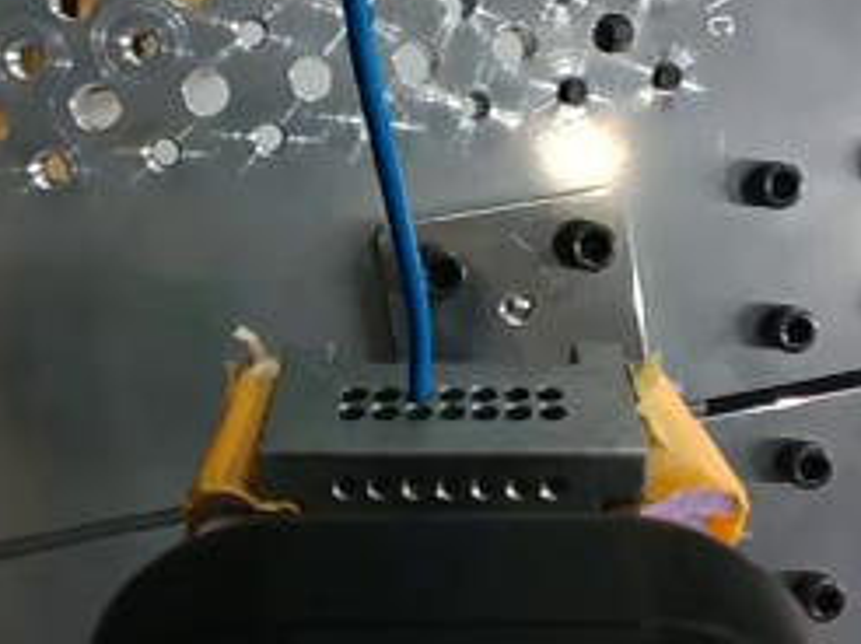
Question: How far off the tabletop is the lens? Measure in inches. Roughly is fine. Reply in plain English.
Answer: The camera is 8 inches above the tabletop.

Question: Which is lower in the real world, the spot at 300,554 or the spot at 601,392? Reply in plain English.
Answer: Of the spot at 300,554 and the spot at 601,392, the spot at 601,392 is lower.

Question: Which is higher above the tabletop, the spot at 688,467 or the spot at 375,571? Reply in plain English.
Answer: The one that's higher is the spot at 375,571.

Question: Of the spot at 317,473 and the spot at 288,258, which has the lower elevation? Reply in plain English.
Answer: The one that's lower is the spot at 288,258.

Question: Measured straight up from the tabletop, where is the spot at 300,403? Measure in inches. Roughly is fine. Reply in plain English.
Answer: Measured up from the tabletop, the spot at 300,403 is at 3 inches.

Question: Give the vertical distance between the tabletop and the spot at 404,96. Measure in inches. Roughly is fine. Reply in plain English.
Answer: The spot at 404,96 is 0 inches above the tabletop.

